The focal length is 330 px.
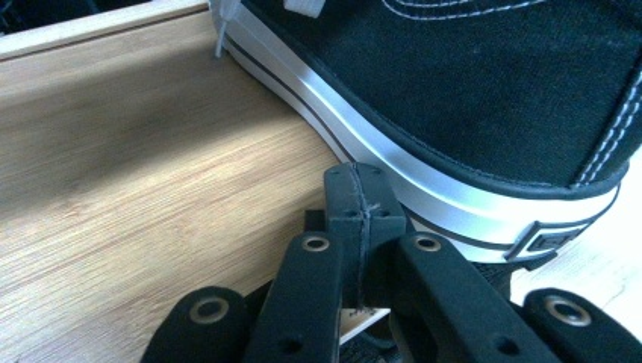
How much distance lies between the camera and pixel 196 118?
0.483ft

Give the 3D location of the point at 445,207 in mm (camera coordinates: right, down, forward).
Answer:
(33, 7, 87)

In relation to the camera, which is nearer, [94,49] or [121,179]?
[121,179]

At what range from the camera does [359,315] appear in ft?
0.273

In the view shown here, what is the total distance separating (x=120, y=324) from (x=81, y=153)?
79 millimetres

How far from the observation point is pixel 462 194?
82 mm

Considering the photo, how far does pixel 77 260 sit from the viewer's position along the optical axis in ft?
0.346

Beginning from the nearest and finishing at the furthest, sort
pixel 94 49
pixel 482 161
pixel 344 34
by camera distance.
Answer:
pixel 482 161 < pixel 344 34 < pixel 94 49

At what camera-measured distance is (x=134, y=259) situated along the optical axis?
10.6 cm

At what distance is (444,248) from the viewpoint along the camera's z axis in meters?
0.069

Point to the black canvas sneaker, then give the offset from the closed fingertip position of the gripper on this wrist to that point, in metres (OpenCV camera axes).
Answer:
(485, 91), offset (0.027, -0.028, -0.040)

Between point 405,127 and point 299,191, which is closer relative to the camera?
point 405,127

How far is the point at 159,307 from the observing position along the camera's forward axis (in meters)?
0.096

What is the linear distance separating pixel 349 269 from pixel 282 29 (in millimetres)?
94

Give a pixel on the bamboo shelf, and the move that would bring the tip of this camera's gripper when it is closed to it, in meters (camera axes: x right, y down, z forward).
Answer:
[137, 152], offset (-0.086, -0.020, 0.022)

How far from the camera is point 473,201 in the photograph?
8.1 cm

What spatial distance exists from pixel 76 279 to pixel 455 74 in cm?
12.4

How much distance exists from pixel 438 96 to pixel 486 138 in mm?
16

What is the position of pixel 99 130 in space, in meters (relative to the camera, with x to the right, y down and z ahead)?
(-0.098, -0.023, 0.143)
